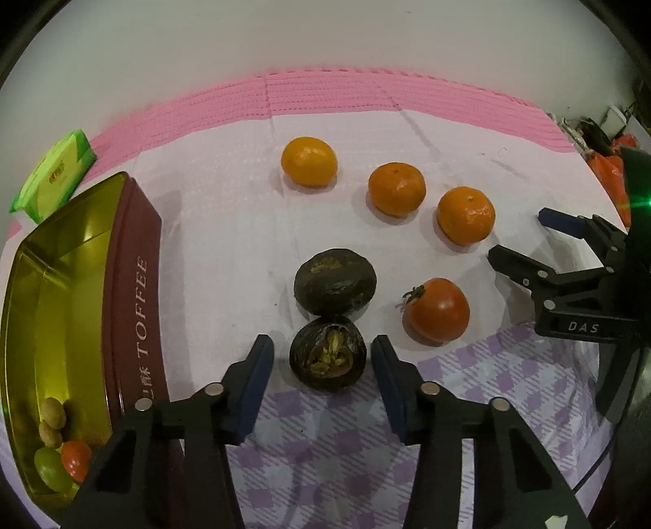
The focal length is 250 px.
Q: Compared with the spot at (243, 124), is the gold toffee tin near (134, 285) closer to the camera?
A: yep
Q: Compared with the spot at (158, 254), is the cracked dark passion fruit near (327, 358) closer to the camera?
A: yep
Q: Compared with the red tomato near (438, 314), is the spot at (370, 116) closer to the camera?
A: nope
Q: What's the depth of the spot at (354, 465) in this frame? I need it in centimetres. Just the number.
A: 9.9
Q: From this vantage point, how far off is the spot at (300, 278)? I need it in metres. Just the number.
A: 0.121
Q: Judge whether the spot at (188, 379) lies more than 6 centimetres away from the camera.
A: yep
